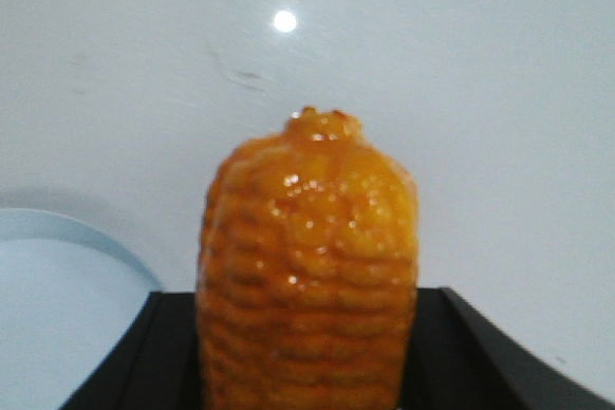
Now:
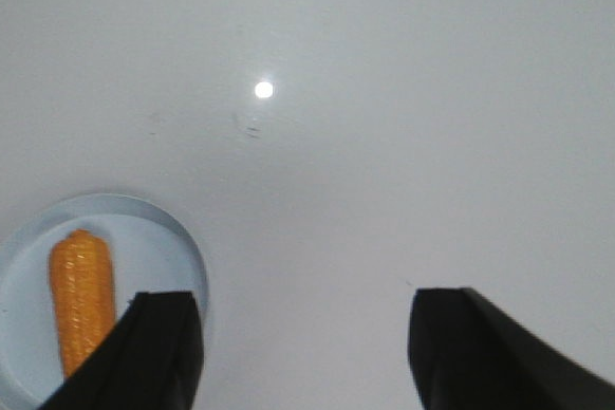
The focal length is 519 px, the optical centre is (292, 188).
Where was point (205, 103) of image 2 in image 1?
[187, 31]
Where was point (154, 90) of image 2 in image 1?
[101, 12]
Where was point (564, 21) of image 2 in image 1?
out of view
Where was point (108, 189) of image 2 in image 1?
[28, 188]
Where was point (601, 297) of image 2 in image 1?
out of view
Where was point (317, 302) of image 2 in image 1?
hidden
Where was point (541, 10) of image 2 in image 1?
out of view
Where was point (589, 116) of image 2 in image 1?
out of view
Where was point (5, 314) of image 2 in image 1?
out of view
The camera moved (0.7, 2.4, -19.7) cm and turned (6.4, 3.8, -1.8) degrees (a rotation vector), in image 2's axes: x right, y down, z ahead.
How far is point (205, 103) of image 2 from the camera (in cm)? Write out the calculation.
In image 1: (187, 31)
Lens distortion: small
Corrected for the turn = (187, 31) rotated by (-6.4, -3.8, 1.8) degrees = (158, 87)
Parallax in x = 158 - 205 = -47 px
Pixels from centre = 158 - 292 = -134 px
Depth = (focal length · move right - pixels from centre · move ahead) / parallax = (519 · 0.7 - (-134) · (-19.7)) / (-47) = (363.3 - 2639.8) / (-47) = -2276.5 / (-47) = 48.4 cm
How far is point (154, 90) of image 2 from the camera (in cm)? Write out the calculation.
In image 1: (101, 12)
Lens distortion: small
Corrected for the turn = (101, 12) rotated by (-6.4, -3.8, 1.8) degrees = (72, 64)
Parallax in x = 72 - 154 = -82 px
Pixels from centre = 72 - 292 = -220 px
Depth = (focal length · move right - pixels from centre · move ahead) / parallax = (519 · 0.7 - (-220) · (-19.7)) / (-82) = (363.3 - 4334) / (-82) = -3970.7 / (-82) = 48.4 cm
